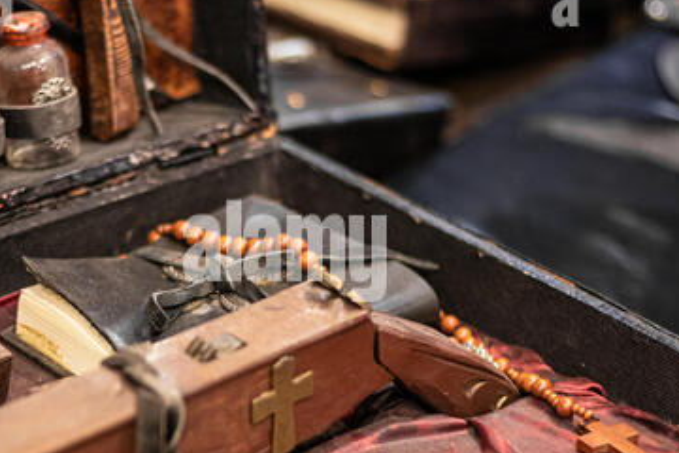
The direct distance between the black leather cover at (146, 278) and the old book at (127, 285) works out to 1.4 cm.
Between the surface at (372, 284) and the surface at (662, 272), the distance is 26.6 cm.
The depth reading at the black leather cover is 62.3 cm.
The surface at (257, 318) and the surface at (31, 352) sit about 11.2 cm from each other.
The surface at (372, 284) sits 62.5 cm from the camera.
